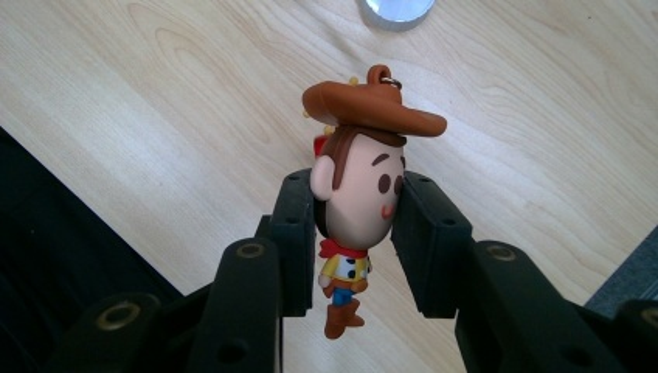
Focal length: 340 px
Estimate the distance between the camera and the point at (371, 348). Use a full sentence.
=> From the lens, the point at (371, 348) is about 27.0cm away.
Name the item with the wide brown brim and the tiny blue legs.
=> A cowboy figurine keychain
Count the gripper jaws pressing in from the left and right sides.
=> Two jaws
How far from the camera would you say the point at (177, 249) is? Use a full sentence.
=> The depth of the point at (177, 249) is 26.5cm.
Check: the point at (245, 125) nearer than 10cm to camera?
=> Nope.
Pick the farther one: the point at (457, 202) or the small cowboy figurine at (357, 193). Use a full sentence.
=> For the point at (457, 202) versus the small cowboy figurine at (357, 193), the deeper object is the point at (457, 202).
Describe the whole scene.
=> A black two-jaw gripper holds a small cartoon cowboy figure by its large head, above a light wood-grain surface. The figure has a brown hat, a yellow top, a red neckerchief and brown boots. A shiny, silvery round object is partly visible at the top edge, and dark areas show at the left and lower right.
